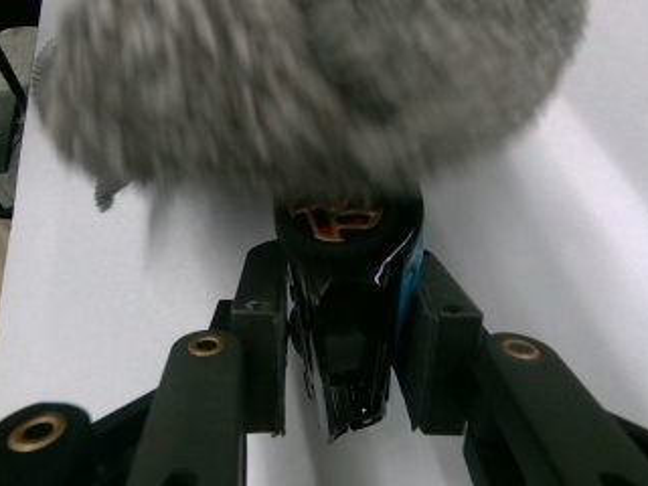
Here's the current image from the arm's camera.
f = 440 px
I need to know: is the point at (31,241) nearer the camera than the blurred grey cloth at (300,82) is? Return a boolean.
False
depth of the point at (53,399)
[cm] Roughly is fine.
13 cm.
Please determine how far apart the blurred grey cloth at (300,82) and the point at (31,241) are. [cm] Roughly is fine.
Just about 14 cm.
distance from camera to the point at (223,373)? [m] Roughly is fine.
The camera is 0.06 m from the point at (223,373).
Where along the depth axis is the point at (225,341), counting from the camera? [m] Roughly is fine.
Roughly 0.07 m from the viewpoint.
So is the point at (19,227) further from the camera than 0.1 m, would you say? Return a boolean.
True
